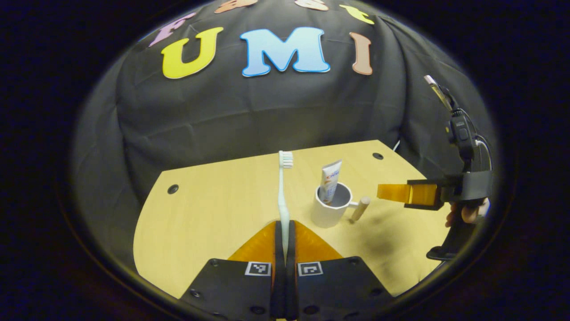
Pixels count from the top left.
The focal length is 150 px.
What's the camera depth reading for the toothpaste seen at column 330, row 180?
0.261 m
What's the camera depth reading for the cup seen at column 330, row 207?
0.260 m
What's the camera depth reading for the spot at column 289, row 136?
0.688 m
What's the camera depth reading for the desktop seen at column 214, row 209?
0.368 m
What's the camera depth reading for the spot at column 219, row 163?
0.565 m
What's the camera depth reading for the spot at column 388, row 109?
0.658 m
